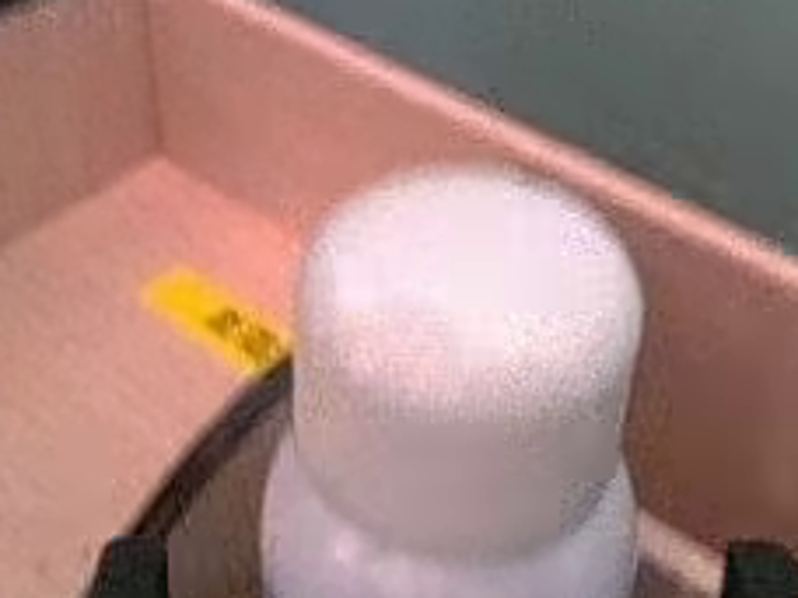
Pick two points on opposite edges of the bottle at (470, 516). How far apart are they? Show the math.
Actual size ≈ 4.2 cm
Edge pixels: (263, 511), (634, 521)
Apparent size = √((634 - 263)² + (521 - 511)²) = 371 px
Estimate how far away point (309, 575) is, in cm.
15.0
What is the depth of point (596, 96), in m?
0.401
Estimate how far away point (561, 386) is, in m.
0.129
